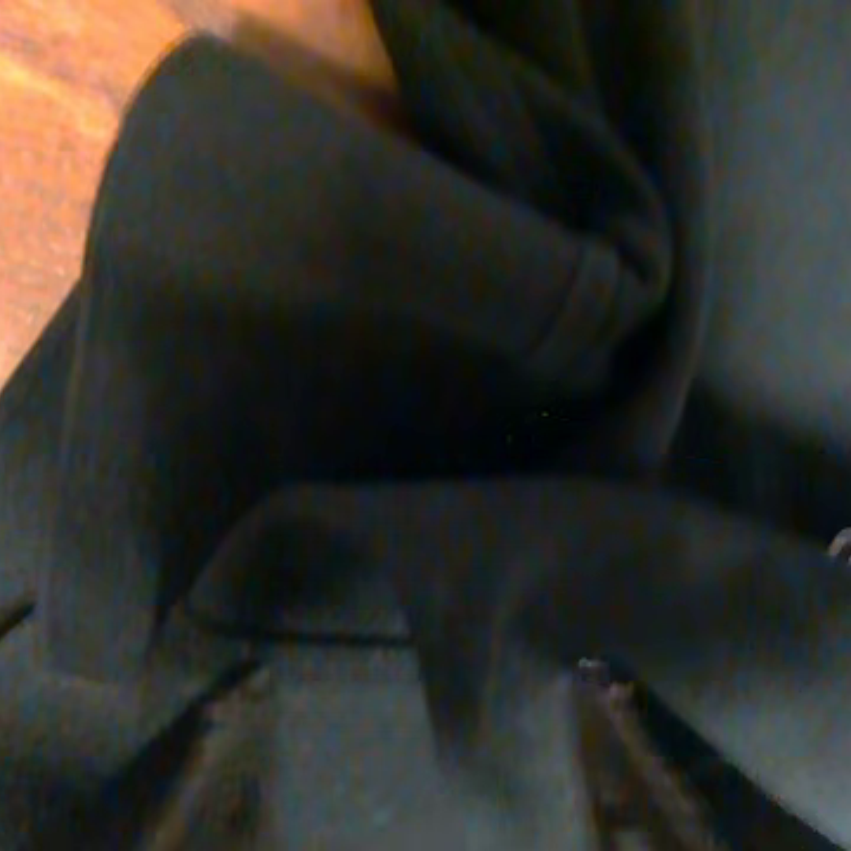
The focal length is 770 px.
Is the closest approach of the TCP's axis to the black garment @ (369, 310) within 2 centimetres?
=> no
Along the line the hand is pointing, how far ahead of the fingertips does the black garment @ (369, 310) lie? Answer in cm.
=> approx. 5.2 centimetres
